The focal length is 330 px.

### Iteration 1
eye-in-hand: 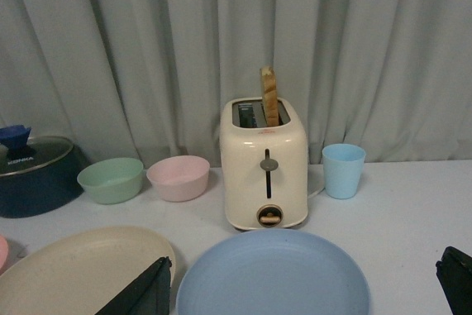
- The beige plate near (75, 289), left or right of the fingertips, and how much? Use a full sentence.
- The lateral offset of the beige plate near (75, 289) from the gripper fingertips is 25.6 cm left.
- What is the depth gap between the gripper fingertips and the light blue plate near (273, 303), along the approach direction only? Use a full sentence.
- The fingertips would draw even with the light blue plate near (273, 303) after a forward move of 19.8 cm.

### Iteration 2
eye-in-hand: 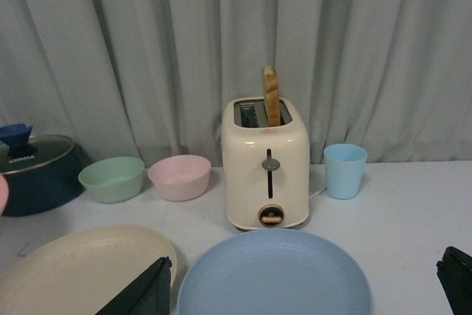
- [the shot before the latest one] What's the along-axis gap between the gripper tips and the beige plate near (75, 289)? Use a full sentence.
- The beige plate near (75, 289) lies ahead of the gripper tips, along the gripper axis, by 22.4 cm.
